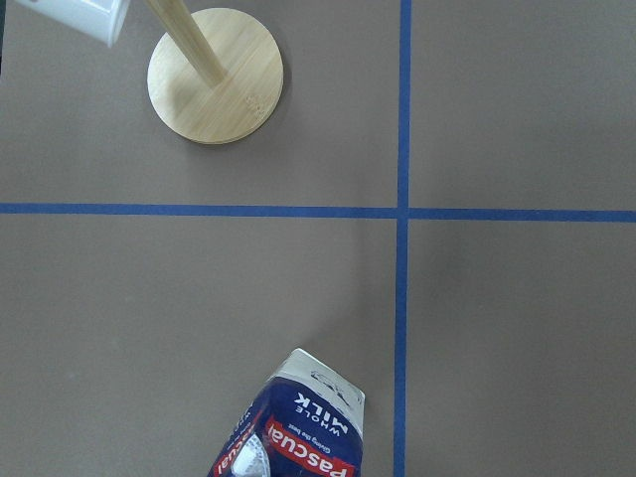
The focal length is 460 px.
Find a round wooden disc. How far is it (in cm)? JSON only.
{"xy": [217, 114], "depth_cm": 42.2}
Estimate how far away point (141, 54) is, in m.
0.445
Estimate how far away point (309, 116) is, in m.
0.429
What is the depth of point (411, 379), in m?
0.405
